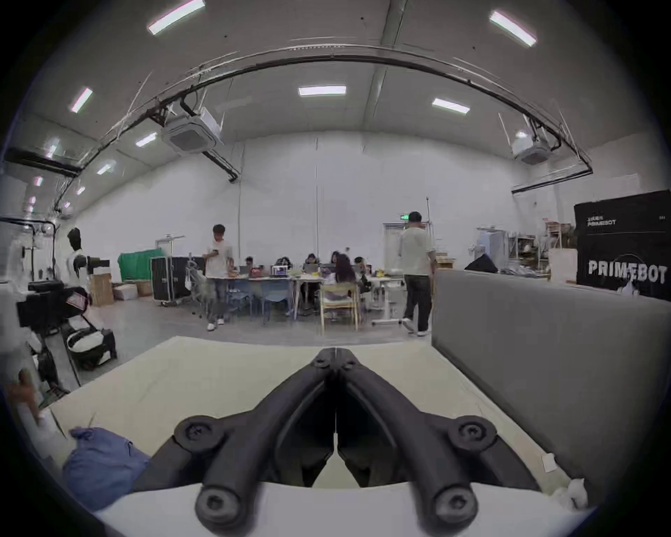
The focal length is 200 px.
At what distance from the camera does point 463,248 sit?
6303mm

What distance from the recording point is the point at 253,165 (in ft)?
19.627

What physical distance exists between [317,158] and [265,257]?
3.746 metres

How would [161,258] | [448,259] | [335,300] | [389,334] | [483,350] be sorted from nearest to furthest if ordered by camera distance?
[483,350] < [389,334] < [335,300] < [161,258] < [448,259]

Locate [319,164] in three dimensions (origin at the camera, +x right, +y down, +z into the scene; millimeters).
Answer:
(-543, -3466, 6030)

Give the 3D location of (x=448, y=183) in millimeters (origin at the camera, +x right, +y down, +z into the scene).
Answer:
(4169, -3163, 6143)

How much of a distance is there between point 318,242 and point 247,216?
2.576 metres

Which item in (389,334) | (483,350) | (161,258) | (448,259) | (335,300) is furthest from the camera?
(448,259)

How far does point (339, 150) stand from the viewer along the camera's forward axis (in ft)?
19.722

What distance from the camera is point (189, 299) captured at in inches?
198.46

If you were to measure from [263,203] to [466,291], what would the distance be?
21.131 ft

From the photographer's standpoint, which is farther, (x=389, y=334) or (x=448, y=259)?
(x=448, y=259)

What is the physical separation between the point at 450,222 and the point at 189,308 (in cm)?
851.6

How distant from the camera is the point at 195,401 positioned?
60.1 cm

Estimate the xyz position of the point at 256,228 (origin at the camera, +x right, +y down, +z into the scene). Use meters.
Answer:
(-2.579, -1.335, 6.107)

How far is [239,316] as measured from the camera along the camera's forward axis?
374.9 centimetres

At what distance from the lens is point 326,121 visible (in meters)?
5.430

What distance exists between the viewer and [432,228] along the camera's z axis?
6234mm

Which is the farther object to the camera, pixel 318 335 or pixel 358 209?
pixel 358 209

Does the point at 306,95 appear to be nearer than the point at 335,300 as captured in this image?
No

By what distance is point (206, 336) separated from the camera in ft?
8.403

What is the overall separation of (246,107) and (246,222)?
146.03 inches

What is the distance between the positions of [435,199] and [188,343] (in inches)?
293.10
